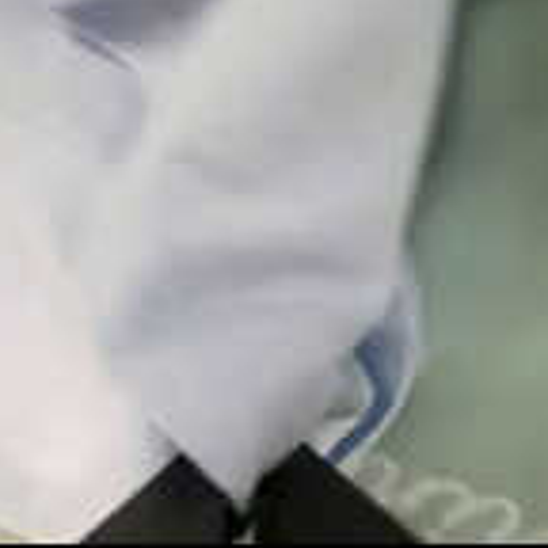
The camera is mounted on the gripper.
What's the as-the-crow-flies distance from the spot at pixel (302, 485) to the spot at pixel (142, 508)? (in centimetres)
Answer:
2.9 cm.
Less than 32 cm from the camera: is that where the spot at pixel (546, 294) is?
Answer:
Yes.
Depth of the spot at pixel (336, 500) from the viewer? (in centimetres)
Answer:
14.8 cm.
